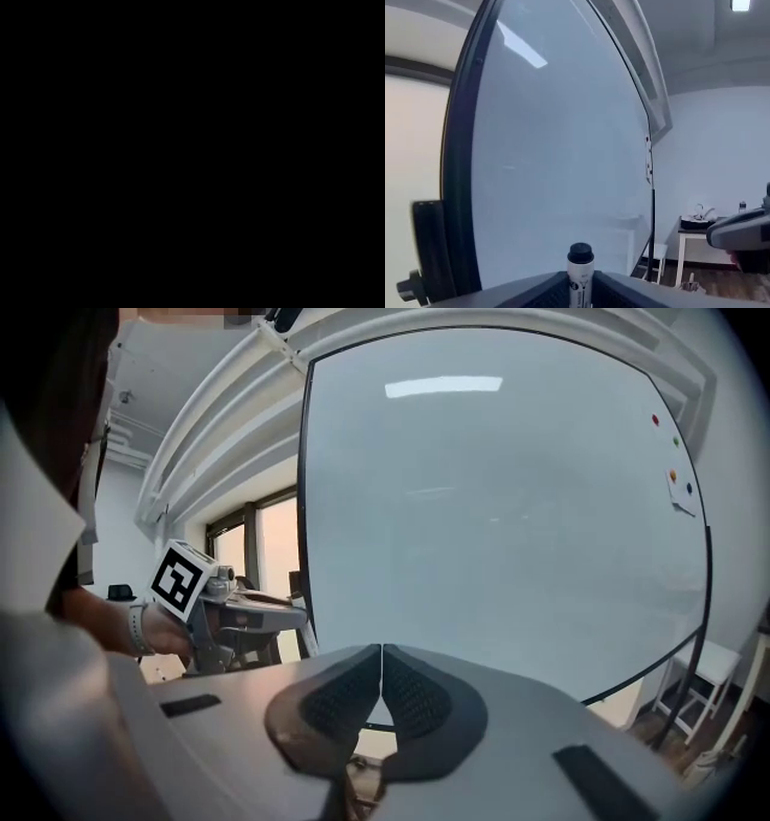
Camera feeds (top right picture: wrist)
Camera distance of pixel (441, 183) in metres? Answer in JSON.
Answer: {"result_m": 0.084}
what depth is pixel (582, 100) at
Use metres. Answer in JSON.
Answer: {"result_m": 0.273}
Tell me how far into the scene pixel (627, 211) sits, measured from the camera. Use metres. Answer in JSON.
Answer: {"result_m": 0.438}
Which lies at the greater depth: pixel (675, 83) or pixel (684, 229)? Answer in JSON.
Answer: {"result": "pixel (675, 83)"}
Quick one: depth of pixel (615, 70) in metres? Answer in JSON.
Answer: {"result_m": 0.521}
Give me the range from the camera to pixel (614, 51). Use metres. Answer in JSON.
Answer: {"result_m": 0.567}
